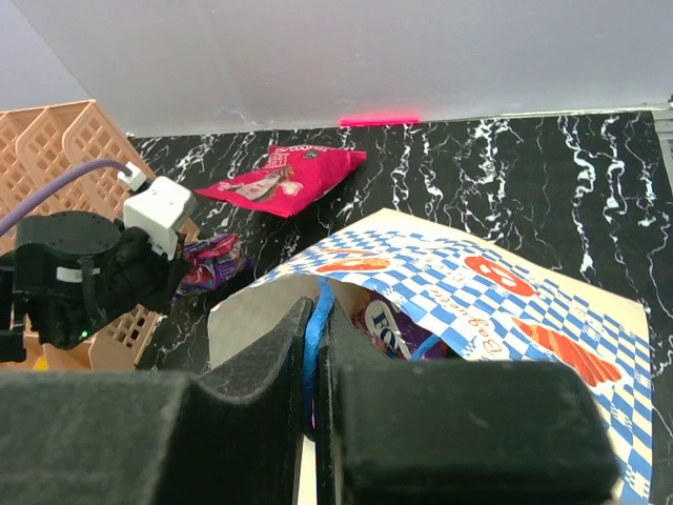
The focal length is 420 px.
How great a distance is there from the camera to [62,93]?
898 mm

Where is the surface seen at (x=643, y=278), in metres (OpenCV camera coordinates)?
(0.367, 0.026, 0.490)

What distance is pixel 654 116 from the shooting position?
635 mm

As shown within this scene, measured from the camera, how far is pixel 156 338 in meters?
0.622

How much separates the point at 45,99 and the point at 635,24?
1.079 metres

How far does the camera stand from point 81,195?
600 mm

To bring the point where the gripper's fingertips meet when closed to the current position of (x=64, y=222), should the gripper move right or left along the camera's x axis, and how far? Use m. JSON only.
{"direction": "left", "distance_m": 0.210}

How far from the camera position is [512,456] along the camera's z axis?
0.030 m

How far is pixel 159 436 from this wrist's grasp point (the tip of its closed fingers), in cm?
11.7

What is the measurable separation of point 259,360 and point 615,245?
575mm

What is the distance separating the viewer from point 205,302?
2.094ft

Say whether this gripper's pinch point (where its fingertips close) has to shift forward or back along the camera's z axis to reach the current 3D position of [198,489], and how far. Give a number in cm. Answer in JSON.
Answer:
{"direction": "back", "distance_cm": 10.8}

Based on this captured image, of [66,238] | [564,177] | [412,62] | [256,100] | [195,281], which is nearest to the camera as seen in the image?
[66,238]

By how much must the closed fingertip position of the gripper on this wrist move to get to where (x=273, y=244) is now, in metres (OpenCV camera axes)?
(-0.095, -0.036, 0.525)

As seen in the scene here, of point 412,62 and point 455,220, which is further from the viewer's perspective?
point 412,62

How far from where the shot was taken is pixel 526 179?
0.623 meters

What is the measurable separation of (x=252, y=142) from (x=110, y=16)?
34.5 cm

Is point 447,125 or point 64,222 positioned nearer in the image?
point 64,222

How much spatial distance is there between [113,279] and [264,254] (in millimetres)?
302

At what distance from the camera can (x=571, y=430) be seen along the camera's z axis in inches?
1.23

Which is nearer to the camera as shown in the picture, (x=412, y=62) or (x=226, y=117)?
(x=412, y=62)

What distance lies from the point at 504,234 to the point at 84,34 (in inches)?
34.87

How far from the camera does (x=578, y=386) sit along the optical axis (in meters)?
0.034

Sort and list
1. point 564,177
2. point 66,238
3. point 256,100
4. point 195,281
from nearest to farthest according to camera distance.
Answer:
point 66,238, point 195,281, point 564,177, point 256,100

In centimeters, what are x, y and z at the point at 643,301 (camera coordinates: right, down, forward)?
(35.5, 5.2, 47.5)

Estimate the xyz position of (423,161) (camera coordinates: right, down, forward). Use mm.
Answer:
(146, -161, 703)

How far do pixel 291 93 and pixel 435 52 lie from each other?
0.287 metres
